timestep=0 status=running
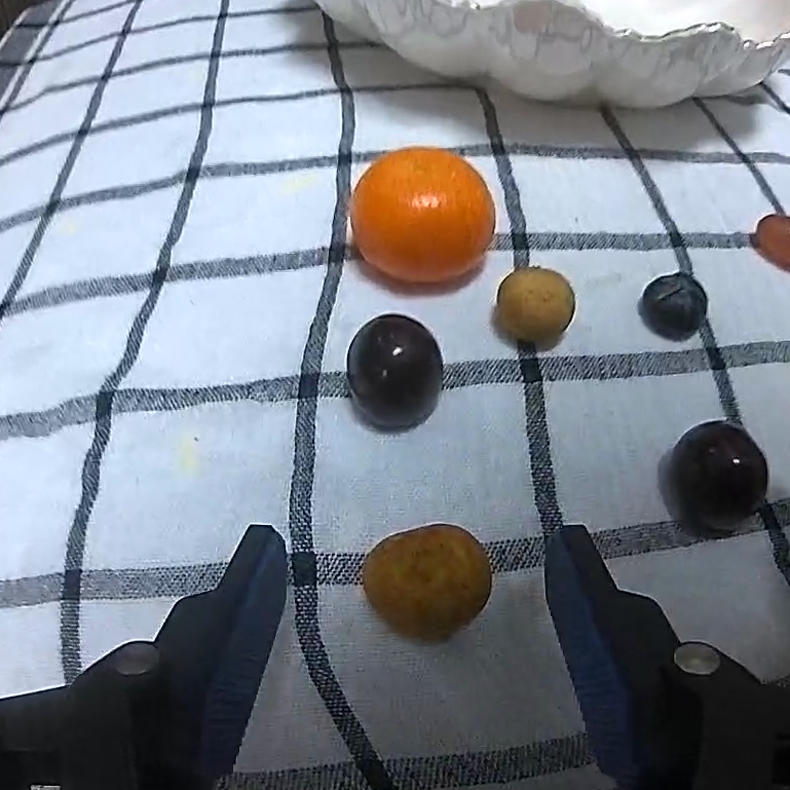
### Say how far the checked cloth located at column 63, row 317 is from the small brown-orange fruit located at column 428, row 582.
14.9 cm

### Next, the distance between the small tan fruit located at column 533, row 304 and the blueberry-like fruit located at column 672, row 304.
4.8 cm

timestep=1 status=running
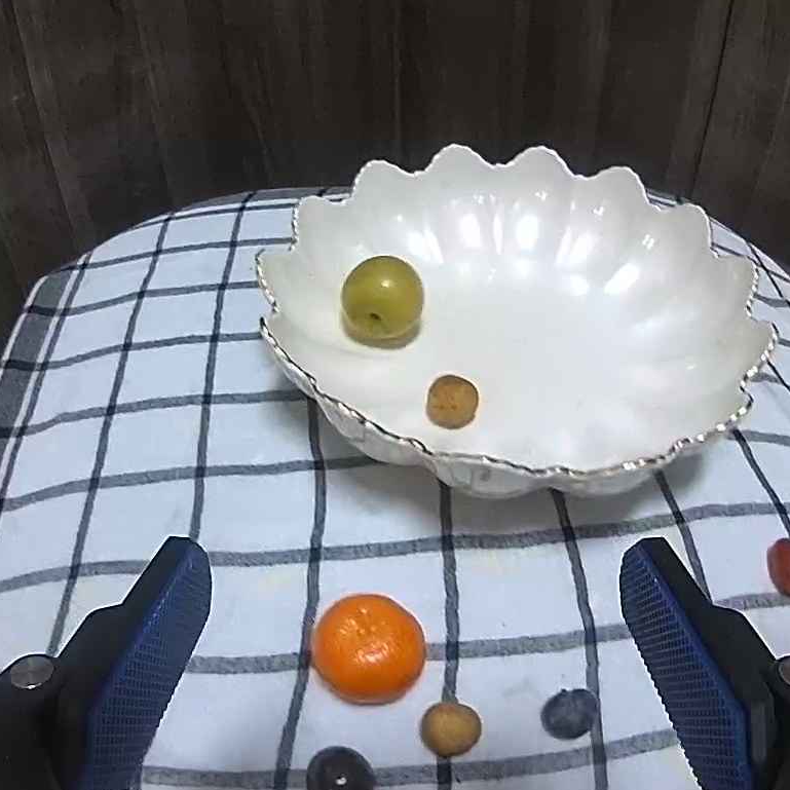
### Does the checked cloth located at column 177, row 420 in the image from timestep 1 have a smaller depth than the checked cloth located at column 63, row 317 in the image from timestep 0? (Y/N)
N

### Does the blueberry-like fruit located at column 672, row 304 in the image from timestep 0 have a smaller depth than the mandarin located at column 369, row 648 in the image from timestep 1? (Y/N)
Y

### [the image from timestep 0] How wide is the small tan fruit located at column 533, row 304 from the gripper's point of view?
2.3 cm

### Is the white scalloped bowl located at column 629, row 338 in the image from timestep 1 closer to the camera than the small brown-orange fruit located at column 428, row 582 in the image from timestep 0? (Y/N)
N

